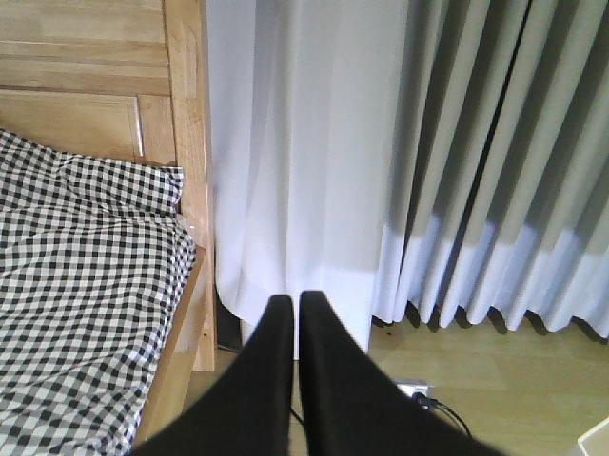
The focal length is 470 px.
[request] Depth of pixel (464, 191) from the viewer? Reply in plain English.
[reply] The camera is 122 centimeters from pixel (464, 191).
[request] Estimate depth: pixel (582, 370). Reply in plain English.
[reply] 137 centimeters from the camera.
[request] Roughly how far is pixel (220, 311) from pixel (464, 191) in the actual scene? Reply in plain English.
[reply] Looks like 71 centimeters.
